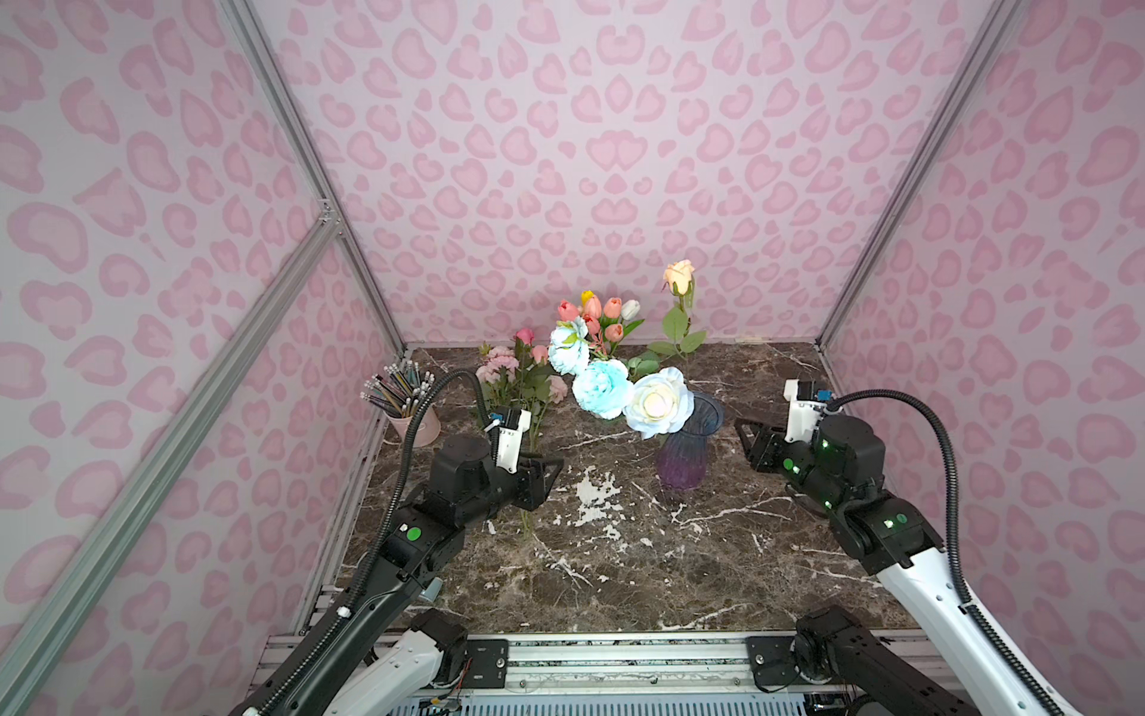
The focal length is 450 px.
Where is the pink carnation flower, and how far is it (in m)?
(502, 357), 1.079 m
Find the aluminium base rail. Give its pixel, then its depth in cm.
(476, 675), 74.0 cm
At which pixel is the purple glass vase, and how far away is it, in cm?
(684, 475), 95.7 cm
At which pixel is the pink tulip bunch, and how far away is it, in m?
(607, 323), 0.833 m
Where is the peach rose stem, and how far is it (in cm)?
(678, 276), 73.9 cm
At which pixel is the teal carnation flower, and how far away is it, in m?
(603, 386), 0.554 m
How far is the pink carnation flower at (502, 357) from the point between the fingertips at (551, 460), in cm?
42.6
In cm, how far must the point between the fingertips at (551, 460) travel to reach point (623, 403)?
21.4
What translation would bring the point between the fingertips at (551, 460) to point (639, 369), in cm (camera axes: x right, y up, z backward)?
12.9, 14.6, 12.0
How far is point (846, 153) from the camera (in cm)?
89.3
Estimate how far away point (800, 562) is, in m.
0.860
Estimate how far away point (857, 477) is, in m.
0.511
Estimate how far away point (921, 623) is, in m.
0.470
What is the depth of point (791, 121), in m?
0.850
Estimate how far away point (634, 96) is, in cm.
82.3
